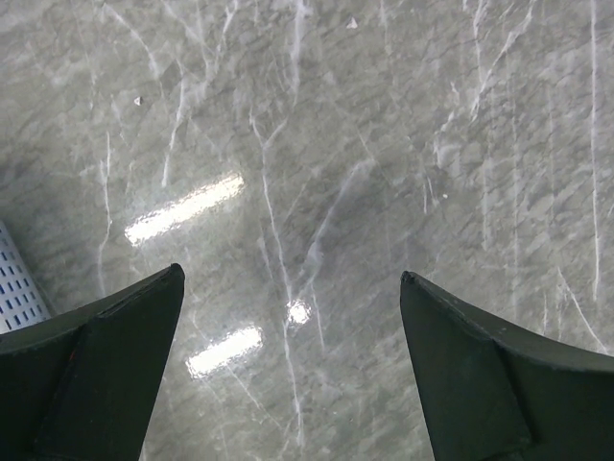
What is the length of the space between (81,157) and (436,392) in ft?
0.961

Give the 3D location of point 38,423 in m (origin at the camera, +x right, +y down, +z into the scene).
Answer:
(-0.051, 0.036, 0.071)

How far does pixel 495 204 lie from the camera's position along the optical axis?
32.2cm

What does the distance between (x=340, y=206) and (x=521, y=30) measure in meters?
0.213

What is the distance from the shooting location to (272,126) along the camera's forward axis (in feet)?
0.976

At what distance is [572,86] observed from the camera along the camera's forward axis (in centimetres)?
32.0

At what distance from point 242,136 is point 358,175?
0.098 metres

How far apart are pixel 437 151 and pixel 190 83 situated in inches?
8.13

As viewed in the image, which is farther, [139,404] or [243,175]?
[243,175]

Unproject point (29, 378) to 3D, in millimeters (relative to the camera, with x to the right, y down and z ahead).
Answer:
(-50, 27, 68)

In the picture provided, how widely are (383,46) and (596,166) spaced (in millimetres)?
217

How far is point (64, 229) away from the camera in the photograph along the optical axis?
288 millimetres

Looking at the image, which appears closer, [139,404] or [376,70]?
[139,404]

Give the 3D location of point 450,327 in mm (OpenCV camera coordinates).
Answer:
(38, 25, 98)

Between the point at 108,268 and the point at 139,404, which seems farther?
the point at 108,268

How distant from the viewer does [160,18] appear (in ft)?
0.927

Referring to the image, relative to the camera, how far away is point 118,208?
291mm

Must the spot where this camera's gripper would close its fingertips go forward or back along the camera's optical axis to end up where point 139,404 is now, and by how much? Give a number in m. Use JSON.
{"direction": "back", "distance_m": 0.037}

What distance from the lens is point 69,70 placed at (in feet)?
0.916

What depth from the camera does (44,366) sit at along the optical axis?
0.234 ft

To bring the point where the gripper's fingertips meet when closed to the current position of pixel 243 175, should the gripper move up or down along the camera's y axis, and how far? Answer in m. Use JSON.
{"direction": "up", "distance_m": 0.063}

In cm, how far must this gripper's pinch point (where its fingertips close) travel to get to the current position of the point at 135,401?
6.8

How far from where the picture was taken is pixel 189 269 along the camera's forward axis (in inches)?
11.80

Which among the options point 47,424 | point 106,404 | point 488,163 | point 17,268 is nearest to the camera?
point 47,424

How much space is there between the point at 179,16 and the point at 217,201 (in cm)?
14.3

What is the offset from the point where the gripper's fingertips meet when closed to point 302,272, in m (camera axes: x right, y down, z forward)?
(0.003, 0.015, 0.160)

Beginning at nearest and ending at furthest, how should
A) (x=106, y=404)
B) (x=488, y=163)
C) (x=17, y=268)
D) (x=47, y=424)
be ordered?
(x=47, y=424) → (x=106, y=404) → (x=17, y=268) → (x=488, y=163)
